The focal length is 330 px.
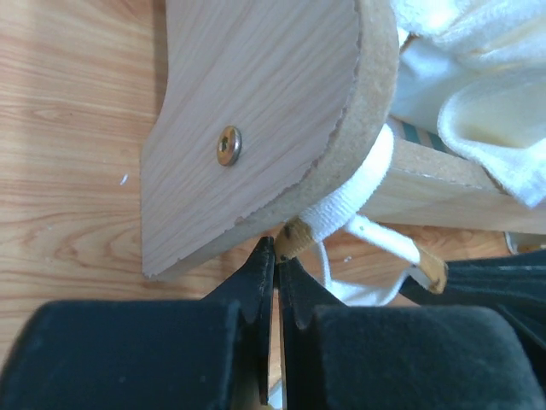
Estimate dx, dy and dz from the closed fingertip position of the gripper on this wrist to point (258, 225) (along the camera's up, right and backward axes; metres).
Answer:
(0.014, -0.005, 0.054)

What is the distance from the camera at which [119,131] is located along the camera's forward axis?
18.4 cm

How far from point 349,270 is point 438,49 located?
170 millimetres

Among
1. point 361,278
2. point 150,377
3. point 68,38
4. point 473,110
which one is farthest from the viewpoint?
point 361,278

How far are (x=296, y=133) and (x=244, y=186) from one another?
2.4cm

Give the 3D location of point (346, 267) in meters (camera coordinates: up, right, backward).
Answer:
(-0.045, 0.052, -0.252)

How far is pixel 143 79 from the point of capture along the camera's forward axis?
0.20 m

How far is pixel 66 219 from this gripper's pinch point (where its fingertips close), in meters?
0.10

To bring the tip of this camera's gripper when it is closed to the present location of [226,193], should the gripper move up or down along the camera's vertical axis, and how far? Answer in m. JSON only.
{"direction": "up", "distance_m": 0.023}

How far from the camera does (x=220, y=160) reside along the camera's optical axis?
100 millimetres

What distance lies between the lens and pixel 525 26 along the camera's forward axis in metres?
0.10

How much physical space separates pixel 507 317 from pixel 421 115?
3.84 inches

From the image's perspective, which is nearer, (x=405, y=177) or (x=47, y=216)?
(x=405, y=177)

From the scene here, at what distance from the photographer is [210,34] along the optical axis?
0.12m

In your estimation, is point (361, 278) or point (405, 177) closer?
point (405, 177)

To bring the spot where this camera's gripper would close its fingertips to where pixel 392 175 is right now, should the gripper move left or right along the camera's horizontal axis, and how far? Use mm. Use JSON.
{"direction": "right", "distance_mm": 38}

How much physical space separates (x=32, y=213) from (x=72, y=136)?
4.5cm

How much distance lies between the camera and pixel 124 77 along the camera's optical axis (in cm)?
19.8

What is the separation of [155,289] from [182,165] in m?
0.07

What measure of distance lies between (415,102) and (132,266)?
15.7 cm

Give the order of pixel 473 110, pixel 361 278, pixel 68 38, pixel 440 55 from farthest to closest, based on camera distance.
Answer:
pixel 361 278 > pixel 68 38 > pixel 473 110 > pixel 440 55

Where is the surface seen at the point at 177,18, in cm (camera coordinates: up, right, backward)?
(8.9, -4.7, -15.5)

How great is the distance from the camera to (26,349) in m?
0.03

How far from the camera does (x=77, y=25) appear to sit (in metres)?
0.19

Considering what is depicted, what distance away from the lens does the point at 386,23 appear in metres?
0.07

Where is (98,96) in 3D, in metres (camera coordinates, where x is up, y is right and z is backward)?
(0.062, -0.100, -0.184)

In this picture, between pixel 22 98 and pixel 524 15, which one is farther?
pixel 22 98
